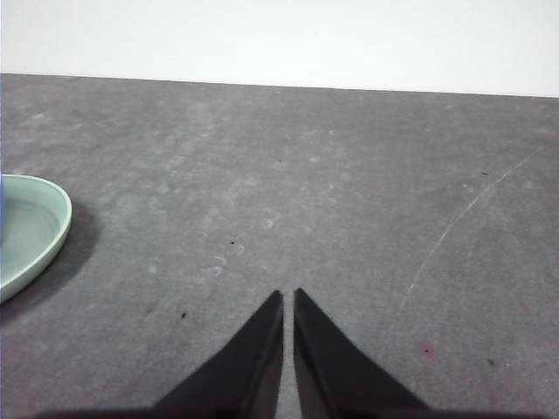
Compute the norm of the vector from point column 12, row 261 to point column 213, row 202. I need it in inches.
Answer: 6.7
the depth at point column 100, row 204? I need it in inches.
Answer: 15.1
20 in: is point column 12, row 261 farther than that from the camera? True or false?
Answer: false
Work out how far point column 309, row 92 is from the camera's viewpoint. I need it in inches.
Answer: 26.6
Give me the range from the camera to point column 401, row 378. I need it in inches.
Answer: 9.2
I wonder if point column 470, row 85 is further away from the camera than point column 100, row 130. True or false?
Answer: true
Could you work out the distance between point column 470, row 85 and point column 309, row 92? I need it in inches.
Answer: 10.6
